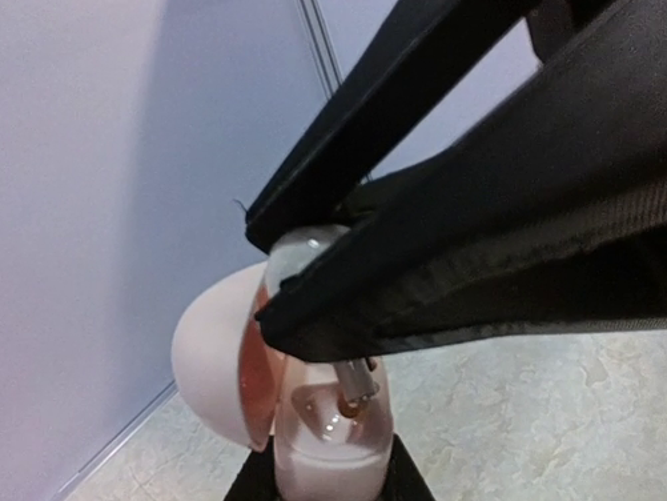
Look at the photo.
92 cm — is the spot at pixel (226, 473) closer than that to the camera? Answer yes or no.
yes

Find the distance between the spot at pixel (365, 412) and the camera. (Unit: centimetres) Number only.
7.4

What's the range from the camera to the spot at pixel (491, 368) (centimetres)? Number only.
49.4

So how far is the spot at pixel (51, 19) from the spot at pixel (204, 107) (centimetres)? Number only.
27.3

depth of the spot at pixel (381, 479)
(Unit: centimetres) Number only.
6.9

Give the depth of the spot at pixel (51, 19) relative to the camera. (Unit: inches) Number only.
17.5

